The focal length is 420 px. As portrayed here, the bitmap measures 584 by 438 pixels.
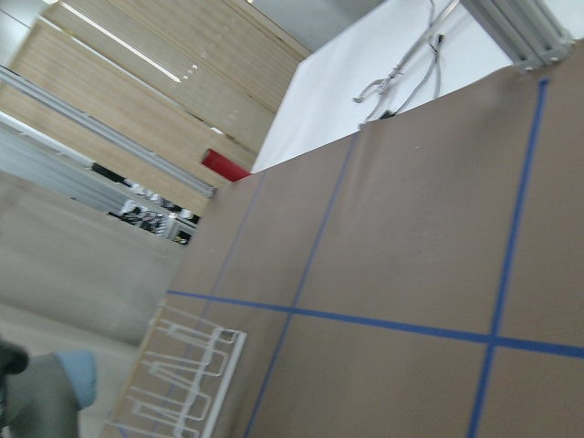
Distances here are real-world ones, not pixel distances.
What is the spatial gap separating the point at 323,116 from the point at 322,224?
61.3cm

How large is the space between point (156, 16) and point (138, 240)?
42.92 inches

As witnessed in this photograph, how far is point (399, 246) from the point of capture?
635mm

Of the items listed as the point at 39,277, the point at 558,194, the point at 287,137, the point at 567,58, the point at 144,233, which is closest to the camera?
the point at 558,194

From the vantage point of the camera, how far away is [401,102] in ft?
3.341

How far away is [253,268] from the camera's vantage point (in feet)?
3.290

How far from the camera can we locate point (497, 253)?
1.626ft

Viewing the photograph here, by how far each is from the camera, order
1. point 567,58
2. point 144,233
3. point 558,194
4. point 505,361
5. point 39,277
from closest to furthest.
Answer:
point 505,361 < point 558,194 < point 567,58 < point 39,277 < point 144,233

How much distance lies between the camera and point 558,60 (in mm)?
546

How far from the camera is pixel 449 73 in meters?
0.921

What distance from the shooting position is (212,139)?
198.5 centimetres

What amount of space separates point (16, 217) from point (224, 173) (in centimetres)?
94.4

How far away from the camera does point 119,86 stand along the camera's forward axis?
1.798 metres

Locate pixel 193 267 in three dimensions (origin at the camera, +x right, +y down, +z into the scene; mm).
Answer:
(-315, 161, 1347)

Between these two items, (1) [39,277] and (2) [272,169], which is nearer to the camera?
(2) [272,169]

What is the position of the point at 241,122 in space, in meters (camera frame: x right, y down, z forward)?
(-0.260, -0.484, 2.150)

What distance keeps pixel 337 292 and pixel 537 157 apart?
0.357 metres

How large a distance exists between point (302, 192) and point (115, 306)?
4.106ft

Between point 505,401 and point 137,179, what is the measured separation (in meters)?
1.784

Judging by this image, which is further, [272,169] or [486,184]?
[272,169]

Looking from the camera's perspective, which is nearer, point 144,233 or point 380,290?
point 380,290

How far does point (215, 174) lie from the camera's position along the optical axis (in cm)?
198.0

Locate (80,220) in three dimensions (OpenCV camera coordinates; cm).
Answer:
(-93.0, 1.3, 185.0)
